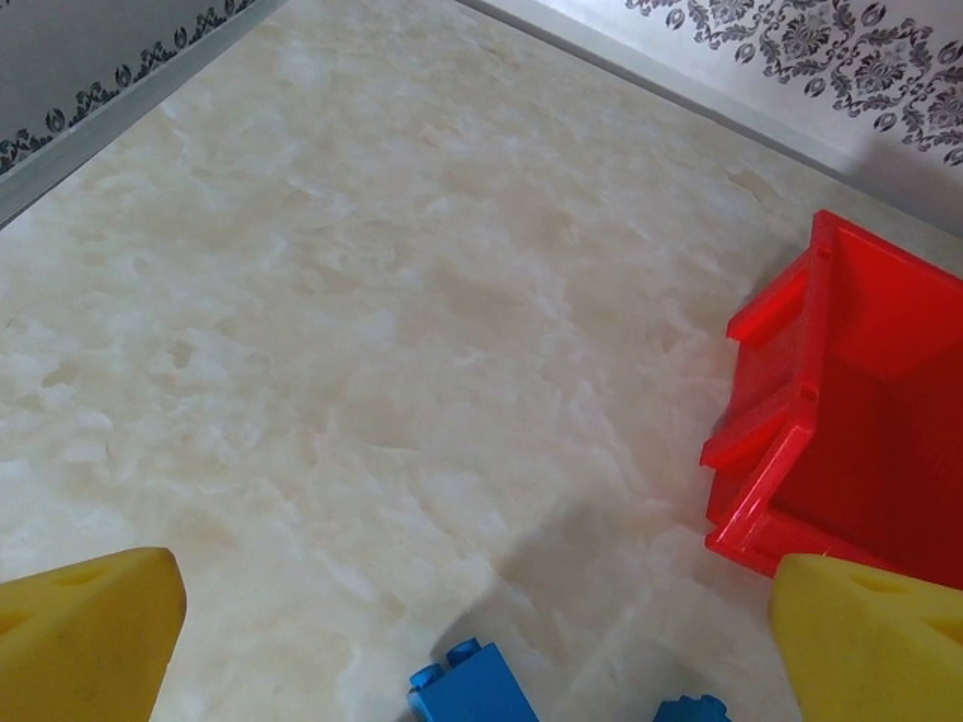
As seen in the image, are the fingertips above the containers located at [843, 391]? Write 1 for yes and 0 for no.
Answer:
0.
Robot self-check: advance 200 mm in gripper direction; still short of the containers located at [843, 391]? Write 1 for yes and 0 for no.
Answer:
1
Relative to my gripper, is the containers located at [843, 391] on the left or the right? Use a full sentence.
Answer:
Aligning the TCP with the containers located at [843, 391] requires a shift to the right.
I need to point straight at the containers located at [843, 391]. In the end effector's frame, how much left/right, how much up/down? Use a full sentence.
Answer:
The in-plane displacement from the gripper axis to the containers located at [843, 391] amounts to 219 mm to the right and 95 mm down.
